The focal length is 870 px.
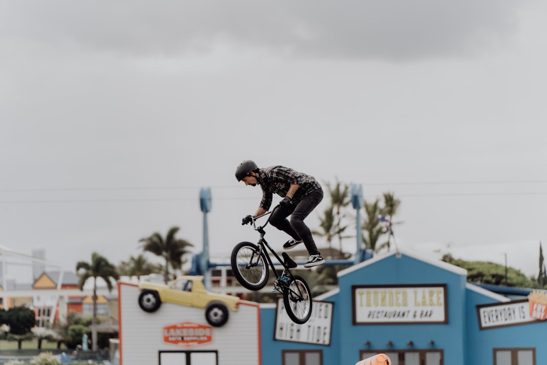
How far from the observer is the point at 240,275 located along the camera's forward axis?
14.5 meters

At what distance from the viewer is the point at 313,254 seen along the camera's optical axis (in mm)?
14875

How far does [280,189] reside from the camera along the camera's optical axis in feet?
48.1

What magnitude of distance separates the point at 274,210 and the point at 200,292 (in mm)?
31411

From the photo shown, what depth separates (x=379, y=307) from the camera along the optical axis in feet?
147

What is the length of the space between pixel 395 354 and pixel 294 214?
32.0 meters

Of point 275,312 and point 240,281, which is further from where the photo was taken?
point 275,312

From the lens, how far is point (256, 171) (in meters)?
14.3

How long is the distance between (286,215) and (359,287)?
3035 cm

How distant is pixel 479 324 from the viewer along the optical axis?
4466 cm

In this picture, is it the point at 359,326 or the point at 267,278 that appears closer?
the point at 267,278

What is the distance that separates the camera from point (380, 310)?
147ft

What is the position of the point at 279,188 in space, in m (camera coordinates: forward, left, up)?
(14.62, -0.10, -0.10)

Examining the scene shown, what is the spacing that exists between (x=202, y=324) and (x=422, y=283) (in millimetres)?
11473

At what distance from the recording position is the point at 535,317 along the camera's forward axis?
4294 centimetres

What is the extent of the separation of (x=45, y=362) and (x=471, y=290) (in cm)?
2894

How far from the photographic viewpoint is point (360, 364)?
19.7 meters

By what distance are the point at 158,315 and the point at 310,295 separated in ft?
99.6

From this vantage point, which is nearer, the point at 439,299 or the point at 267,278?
the point at 267,278

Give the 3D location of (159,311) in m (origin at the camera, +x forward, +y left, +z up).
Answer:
(45.19, 5.92, -6.71)

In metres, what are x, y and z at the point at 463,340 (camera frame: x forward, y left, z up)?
(44.66, -9.79, -8.12)
